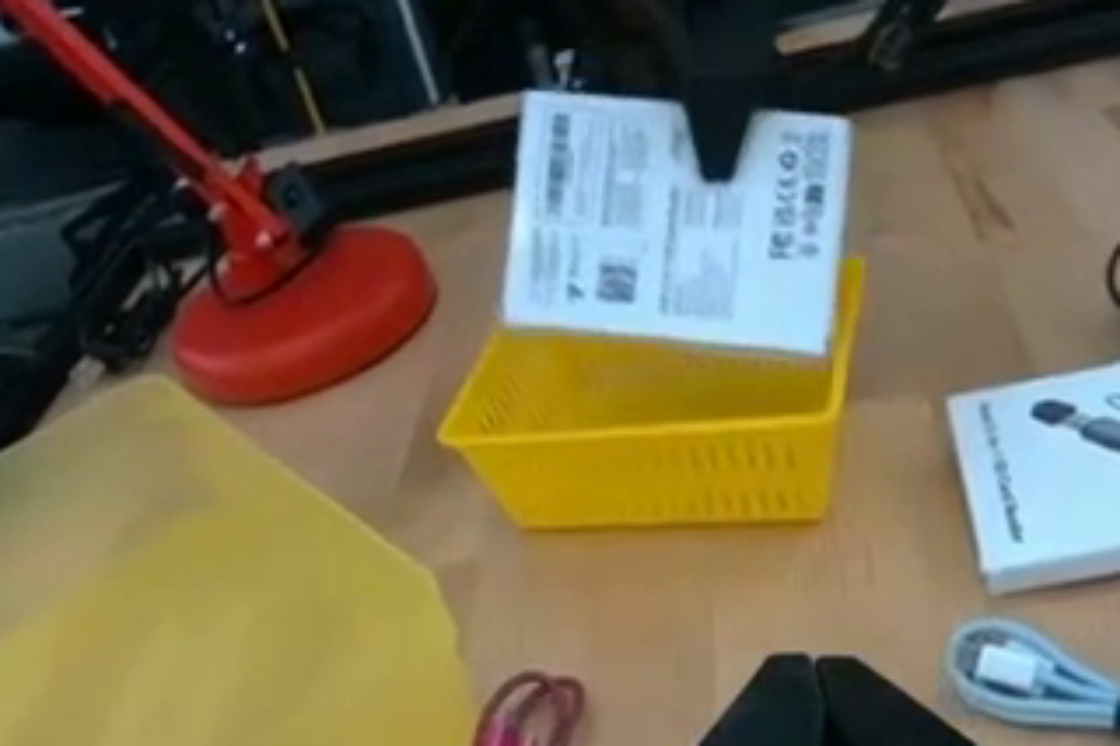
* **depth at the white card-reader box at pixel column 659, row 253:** 41 cm.
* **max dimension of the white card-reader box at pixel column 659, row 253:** 12 cm.
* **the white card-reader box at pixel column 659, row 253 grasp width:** 8 cm.
